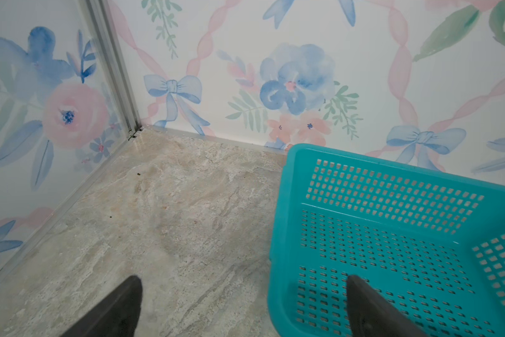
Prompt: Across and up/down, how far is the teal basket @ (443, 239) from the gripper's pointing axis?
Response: 33.7 cm to the right / 18.0 cm down.

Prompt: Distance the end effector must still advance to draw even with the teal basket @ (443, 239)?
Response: 20.2 cm.

